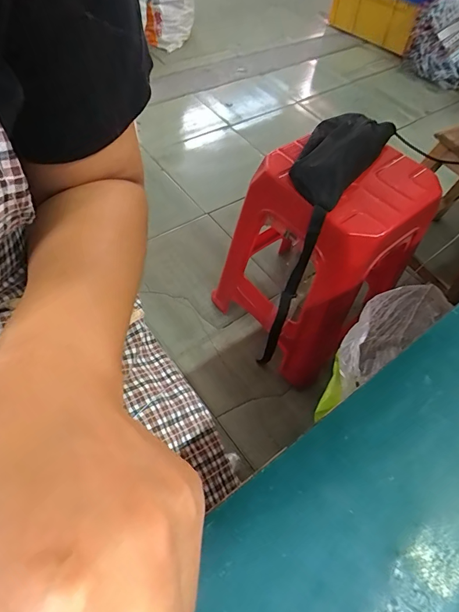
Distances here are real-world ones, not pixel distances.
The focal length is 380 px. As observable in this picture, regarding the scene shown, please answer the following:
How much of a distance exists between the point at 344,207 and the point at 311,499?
1.819ft

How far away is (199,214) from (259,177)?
60.1cm

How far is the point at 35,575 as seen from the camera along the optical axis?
0.287 ft

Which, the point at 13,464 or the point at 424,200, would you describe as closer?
the point at 13,464

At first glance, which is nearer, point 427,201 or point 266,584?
point 266,584

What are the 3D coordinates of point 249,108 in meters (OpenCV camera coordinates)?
(0.087, -0.867, 1.650)

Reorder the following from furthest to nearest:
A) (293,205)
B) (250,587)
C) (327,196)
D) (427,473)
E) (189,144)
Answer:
1. (189,144)
2. (293,205)
3. (327,196)
4. (427,473)
5. (250,587)

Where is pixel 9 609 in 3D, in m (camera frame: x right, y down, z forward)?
(-0.050, 0.069, 0.085)

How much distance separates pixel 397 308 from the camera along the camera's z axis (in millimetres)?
546

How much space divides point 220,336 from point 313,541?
0.877 metres

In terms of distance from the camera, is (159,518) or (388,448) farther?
(388,448)

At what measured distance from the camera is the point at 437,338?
0.828 ft

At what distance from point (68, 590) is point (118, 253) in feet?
0.598

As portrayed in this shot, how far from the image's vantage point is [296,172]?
0.655 meters

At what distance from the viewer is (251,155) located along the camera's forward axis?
5.077ft

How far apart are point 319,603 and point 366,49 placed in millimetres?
2316

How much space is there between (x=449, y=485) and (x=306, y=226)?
53.3cm

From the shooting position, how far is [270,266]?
3.953 ft

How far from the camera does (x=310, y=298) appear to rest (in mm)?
763

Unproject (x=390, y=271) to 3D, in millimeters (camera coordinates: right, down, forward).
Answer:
(488, -106, 1147)

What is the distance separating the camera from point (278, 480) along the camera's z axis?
195mm

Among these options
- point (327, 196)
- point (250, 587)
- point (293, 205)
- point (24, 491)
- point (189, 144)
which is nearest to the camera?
point (24, 491)

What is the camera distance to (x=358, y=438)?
0.209 m
